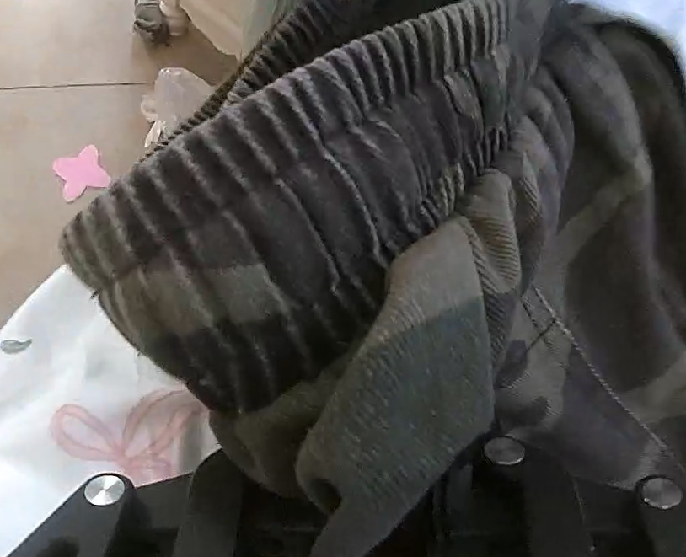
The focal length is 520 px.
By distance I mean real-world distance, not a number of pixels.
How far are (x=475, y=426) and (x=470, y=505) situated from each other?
0.043 feet

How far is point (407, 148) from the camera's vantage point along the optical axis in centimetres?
8.3

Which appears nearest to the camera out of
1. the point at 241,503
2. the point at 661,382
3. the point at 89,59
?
the point at 241,503

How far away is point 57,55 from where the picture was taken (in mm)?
613

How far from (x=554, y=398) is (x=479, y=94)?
0.080m

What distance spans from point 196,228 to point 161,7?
0.703 meters

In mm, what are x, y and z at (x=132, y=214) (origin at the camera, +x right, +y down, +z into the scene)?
(-30, -9, 70)

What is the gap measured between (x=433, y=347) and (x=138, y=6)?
72.7 cm

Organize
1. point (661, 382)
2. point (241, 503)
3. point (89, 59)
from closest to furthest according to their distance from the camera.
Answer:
point (241, 503)
point (661, 382)
point (89, 59)

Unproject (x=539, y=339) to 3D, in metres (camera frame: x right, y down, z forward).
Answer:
(0.051, 0.016, 0.128)

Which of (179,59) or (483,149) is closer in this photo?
(483,149)

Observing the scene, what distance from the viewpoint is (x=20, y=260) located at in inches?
20.68

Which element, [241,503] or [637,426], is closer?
[241,503]

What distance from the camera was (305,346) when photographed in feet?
0.262

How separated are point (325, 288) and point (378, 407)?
20 millimetres

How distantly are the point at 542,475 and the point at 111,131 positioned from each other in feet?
2.145

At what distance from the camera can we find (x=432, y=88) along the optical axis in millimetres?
87

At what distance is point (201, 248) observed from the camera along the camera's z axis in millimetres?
72

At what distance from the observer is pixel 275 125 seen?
0.242ft

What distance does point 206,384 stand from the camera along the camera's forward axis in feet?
0.258

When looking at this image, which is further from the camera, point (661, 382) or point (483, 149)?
point (661, 382)

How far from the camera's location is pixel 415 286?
0.076 metres

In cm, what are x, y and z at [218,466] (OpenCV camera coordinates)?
(-2.1, 3.2, 8.3)
